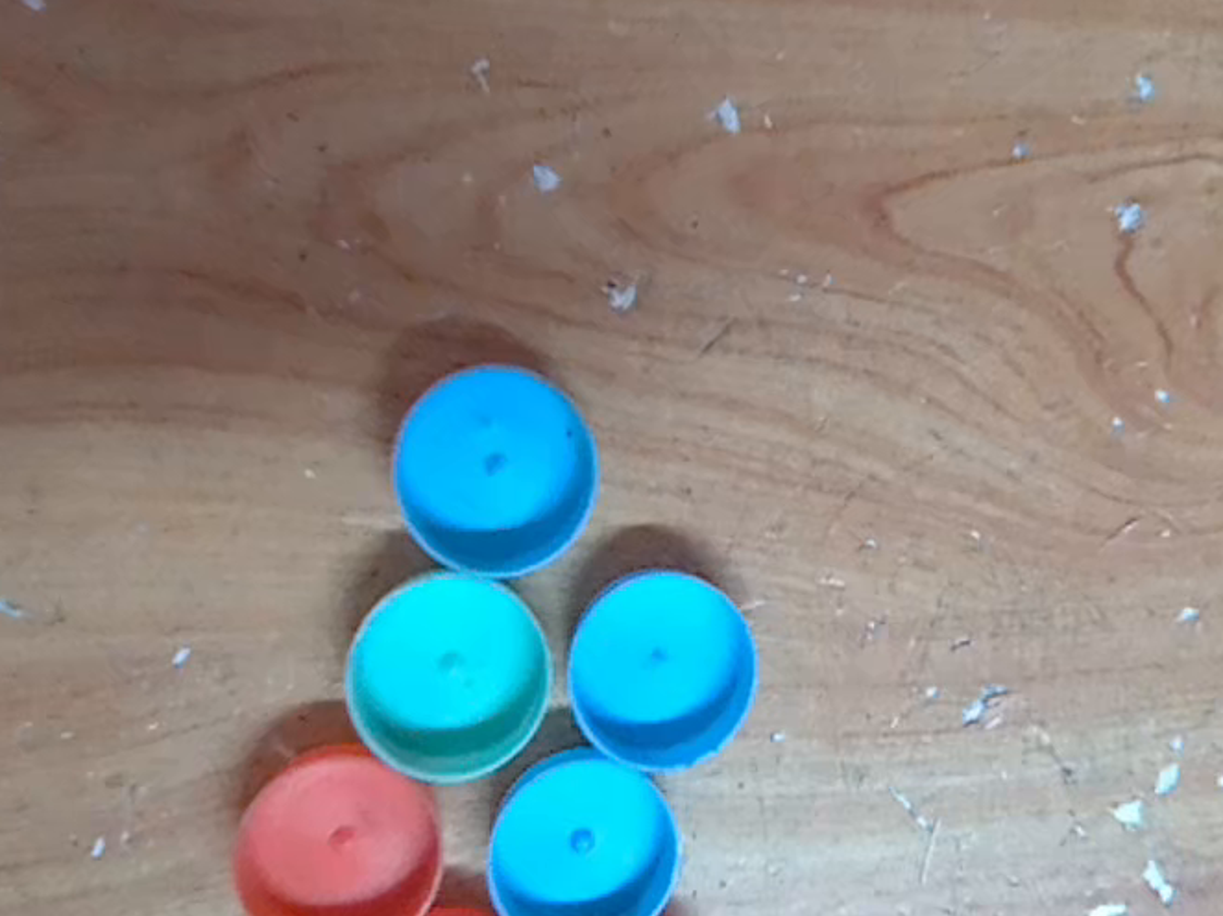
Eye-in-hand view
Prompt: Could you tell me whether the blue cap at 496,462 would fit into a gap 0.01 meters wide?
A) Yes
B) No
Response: B)

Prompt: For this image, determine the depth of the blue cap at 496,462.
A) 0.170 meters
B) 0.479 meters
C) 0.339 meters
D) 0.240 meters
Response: A)

